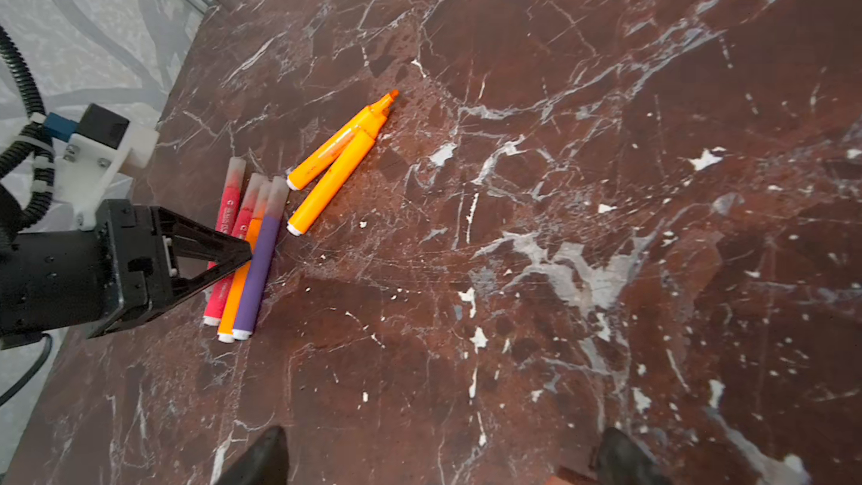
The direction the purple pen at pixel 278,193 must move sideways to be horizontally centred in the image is right.
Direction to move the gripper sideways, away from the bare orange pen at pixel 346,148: right.
